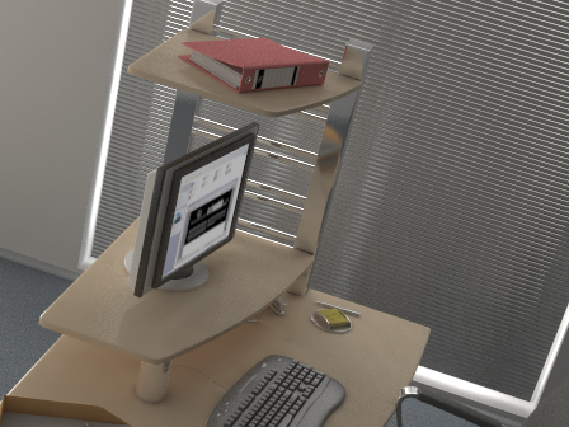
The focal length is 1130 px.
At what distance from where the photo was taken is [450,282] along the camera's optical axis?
4.47 metres

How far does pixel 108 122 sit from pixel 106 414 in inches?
84.6

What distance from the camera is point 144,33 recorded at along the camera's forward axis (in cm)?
442

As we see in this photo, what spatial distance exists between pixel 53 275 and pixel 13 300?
11.4 inches

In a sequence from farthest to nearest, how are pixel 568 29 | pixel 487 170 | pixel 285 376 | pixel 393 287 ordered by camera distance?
pixel 393 287 → pixel 487 170 → pixel 568 29 → pixel 285 376

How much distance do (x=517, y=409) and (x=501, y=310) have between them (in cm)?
44

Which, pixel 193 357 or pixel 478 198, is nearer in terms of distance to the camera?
pixel 193 357

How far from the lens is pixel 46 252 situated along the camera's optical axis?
482 cm

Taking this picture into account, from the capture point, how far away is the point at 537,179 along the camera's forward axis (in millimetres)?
4232

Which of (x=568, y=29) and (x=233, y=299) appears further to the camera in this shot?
(x=568, y=29)

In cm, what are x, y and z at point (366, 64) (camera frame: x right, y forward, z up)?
(24, 328, 43)

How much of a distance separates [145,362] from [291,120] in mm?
1729

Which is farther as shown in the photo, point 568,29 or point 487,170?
point 487,170

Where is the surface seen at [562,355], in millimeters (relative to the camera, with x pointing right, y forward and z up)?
(1091, 4392, -557)

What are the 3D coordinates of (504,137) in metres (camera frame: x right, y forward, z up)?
(0.82, 4.20, 0.28)

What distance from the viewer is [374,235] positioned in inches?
176

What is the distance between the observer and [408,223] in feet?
14.5

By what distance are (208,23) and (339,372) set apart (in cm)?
110

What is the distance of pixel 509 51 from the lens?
4082mm

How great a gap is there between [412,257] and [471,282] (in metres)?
0.26

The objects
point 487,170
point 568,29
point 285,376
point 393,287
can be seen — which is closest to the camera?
point 285,376

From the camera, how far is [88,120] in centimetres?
454

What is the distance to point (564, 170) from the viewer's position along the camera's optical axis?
13.8 ft
